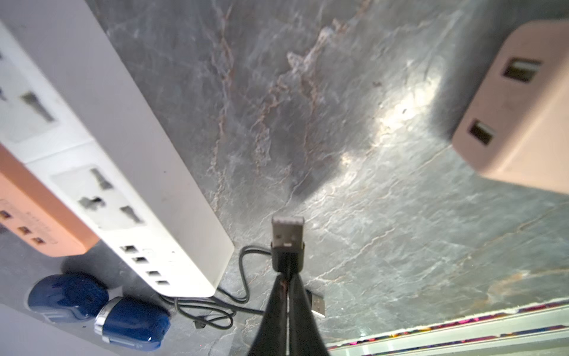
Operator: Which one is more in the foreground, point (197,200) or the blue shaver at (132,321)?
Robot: point (197,200)
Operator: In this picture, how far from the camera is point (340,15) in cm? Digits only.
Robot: 6.8
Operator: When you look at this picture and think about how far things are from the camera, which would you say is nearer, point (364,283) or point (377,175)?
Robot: point (377,175)
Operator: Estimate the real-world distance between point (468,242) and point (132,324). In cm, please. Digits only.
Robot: 30.9
